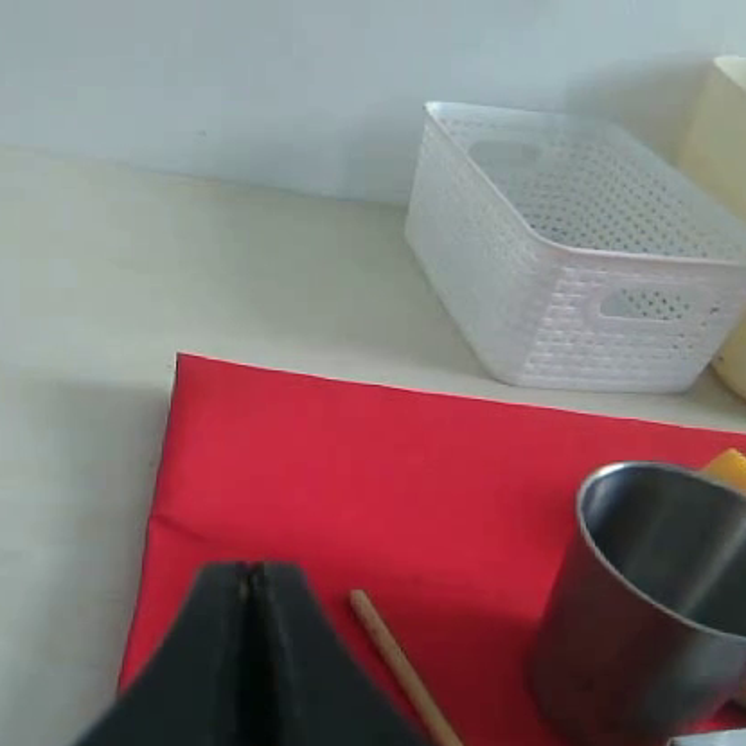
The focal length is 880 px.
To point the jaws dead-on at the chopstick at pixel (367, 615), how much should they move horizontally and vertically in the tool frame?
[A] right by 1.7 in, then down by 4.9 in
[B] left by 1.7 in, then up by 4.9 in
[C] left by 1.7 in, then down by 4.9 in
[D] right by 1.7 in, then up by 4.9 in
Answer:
[A]
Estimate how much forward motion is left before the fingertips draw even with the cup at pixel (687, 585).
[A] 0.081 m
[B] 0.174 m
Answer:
[B]
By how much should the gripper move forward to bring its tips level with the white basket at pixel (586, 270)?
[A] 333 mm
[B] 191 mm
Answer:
[A]
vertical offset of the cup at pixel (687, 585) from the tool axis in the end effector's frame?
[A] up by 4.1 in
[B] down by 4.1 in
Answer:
[B]
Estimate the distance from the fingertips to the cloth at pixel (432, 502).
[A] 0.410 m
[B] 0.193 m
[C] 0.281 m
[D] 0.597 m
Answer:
[C]
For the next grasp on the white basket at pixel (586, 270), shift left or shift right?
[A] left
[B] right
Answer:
[B]
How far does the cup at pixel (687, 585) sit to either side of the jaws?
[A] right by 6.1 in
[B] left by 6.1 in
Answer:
[A]
